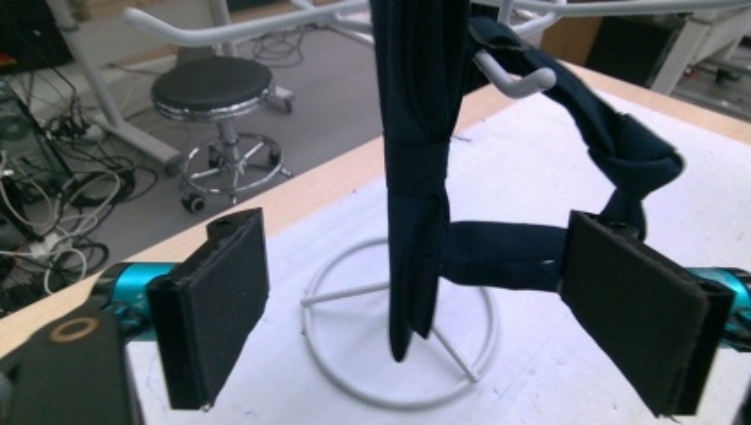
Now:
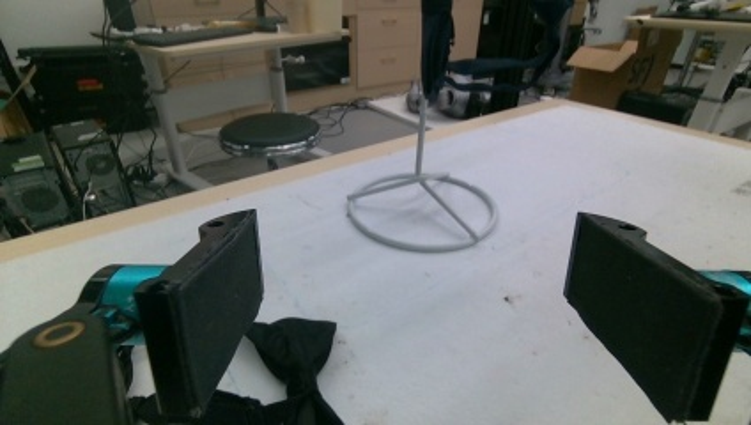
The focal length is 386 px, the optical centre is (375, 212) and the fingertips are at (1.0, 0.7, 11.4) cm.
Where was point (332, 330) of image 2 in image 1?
out of view
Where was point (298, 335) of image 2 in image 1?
out of view
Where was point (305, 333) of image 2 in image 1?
out of view
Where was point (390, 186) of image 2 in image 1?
[353, 292]
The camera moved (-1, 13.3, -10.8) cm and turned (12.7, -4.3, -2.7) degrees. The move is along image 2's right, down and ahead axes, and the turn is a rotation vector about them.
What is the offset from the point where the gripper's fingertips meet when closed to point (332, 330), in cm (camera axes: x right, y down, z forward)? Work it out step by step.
Same point in image 1: out of view, so can't triangulate
Depth by eye ~ 22.4 cm
Right of the camera = (x - centre x) * depth / focal length = (332 - 375) * 22.4 / 386 = -2.5 cm
Down from the camera = (y - centre y) * depth / focal length = (330 - 212) * 22.4 / 386 = 6.8 cm
From the fingertips = (right, down, depth) - fingertips = (-2.5, 6.8, 22.4) - (1.0, 0.7, 11.4) = (-3.5, 6.1, 11.0) cm
Would closing now pinch that exact spot? no
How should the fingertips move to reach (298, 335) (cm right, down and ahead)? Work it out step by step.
Same point in image 1: out of view, so can't triangulate
Depth by eye ~ 21.4 cm
Right of the camera = (x - centre x) * depth / focal length = (298 - 375) * 21.4 / 386 = -4.3 cm
Down from the camera = (y - centre y) * depth / focal length = (335 - 212) * 21.4 / 386 = 6.8 cm
From the fingertips = (right, down, depth) - fingertips = (-4.3, 6.8, 21.4) - (1.0, 0.7, 11.4) = (-5.3, 6.1, 10.0) cm
Would closing now pinch that exact spot? no
